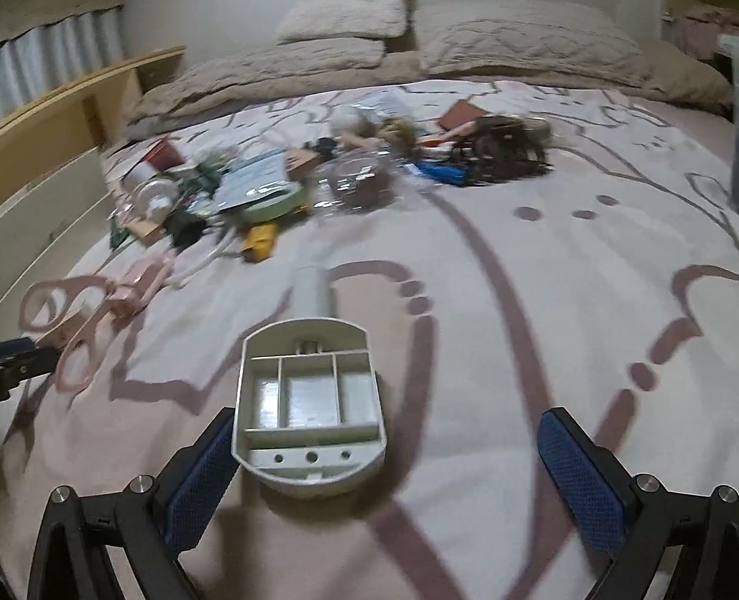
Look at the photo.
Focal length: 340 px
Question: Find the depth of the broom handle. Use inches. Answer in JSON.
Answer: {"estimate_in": null}

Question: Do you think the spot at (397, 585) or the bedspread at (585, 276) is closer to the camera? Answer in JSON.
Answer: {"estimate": "spot at (397, 585)"}

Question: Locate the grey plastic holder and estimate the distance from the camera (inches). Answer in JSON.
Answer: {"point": [307, 413], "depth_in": 4.0}

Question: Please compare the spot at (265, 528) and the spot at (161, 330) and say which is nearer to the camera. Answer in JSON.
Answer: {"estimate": "spot at (265, 528)"}

